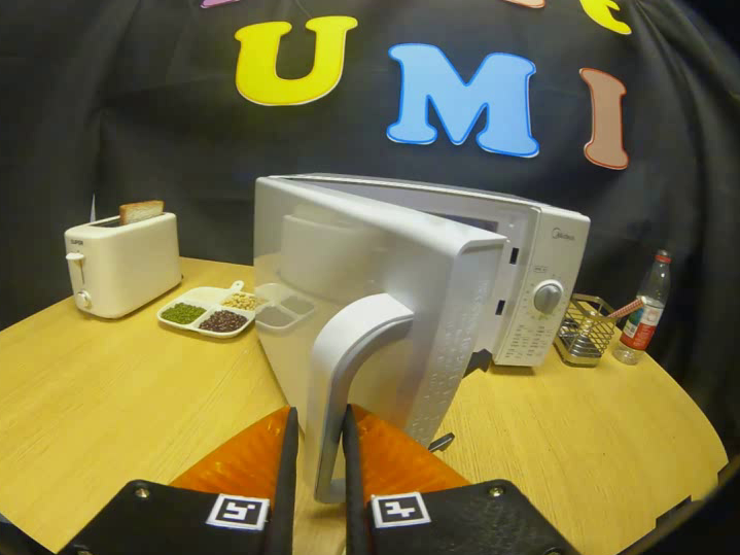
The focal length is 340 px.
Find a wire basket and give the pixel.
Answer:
[585, 330]

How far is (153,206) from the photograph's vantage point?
1.608 feet

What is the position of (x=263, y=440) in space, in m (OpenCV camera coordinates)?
(-0.035, 0.066, 0.101)

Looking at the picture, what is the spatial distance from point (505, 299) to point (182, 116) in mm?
863

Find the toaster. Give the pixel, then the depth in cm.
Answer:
(124, 264), 42.3 cm

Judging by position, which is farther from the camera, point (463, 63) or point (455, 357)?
point (463, 63)

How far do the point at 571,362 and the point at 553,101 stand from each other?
0.637 m

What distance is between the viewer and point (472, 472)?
0.255m

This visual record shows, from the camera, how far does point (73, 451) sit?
0.589 ft

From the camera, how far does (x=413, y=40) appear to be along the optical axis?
0.596 m

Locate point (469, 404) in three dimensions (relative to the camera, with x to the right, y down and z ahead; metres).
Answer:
(0.121, 0.168, 0.358)

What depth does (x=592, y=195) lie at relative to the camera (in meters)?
0.644

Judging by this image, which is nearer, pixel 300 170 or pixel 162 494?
pixel 162 494

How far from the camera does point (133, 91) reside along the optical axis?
0.633m

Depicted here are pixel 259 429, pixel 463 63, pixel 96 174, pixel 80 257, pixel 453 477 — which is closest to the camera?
pixel 453 477

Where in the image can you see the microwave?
(530, 274)

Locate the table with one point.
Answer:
(87, 408)

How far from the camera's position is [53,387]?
0.809ft

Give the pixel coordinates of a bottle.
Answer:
(645, 310)

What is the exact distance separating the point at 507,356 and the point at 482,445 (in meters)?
0.164

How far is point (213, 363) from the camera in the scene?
379mm

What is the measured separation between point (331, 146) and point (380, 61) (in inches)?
10.77
